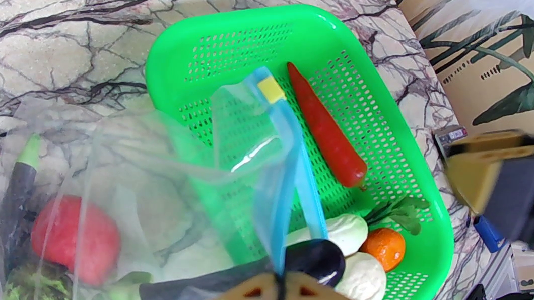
1. How long is the red chili, as best you can tell in cm? Round it.
15 cm.
2. Find the true width of the red chili. Use cm. Round it.
3 cm.
3. What's the depth to the red chili in cm? Round it.
40 cm.
